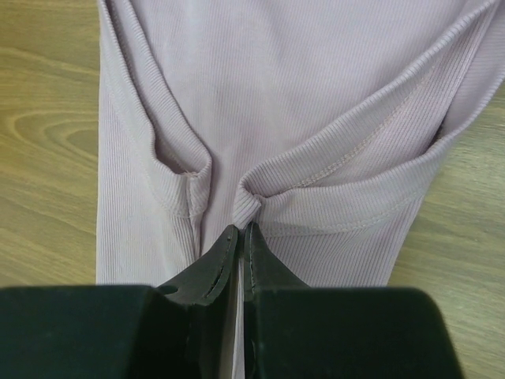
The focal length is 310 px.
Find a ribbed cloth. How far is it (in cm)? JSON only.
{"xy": [308, 118], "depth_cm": 16.6}
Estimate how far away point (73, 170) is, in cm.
22.8
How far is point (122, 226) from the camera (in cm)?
21.3
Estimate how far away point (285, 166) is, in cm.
15.8
